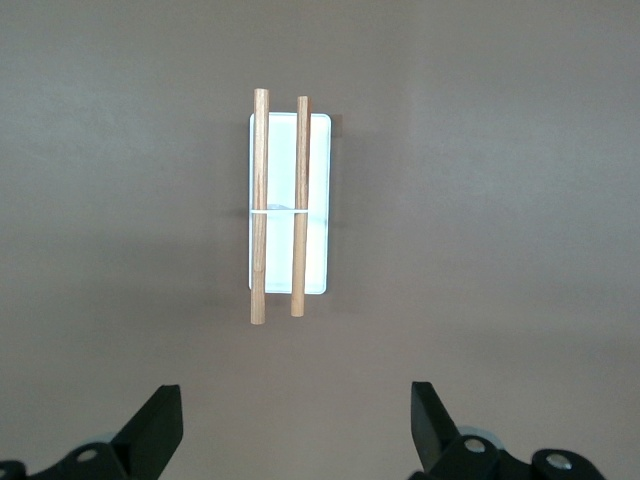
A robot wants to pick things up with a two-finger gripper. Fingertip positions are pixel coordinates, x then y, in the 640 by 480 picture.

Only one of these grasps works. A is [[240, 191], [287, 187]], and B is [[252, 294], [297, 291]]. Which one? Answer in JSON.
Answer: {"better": "A", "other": "off_balance"}

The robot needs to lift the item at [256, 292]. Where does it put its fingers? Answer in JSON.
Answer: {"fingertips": [[246, 252], [314, 214]]}

